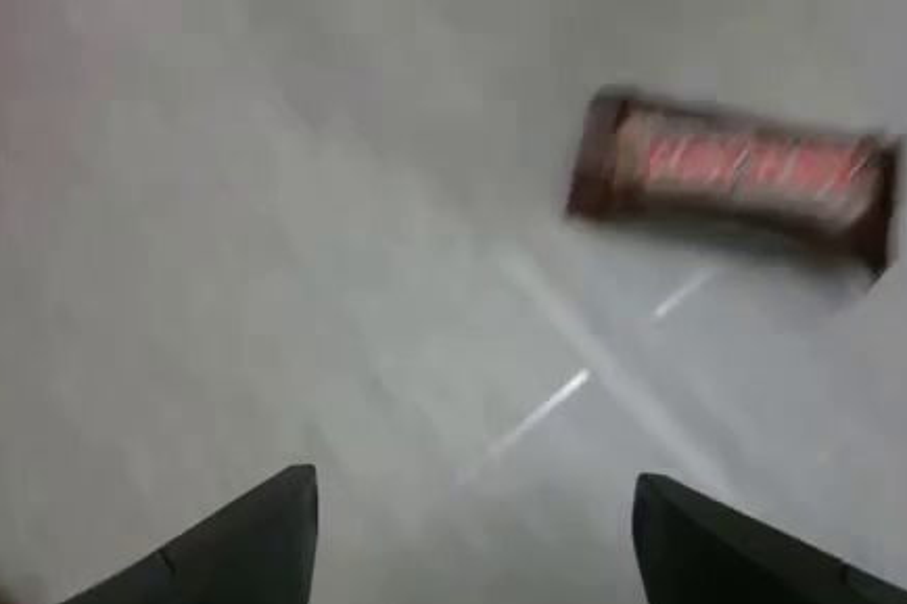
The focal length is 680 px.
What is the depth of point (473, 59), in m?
0.23
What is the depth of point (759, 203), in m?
0.18
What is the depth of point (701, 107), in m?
0.21
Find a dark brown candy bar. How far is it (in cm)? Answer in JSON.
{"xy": [692, 159], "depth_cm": 18.7}
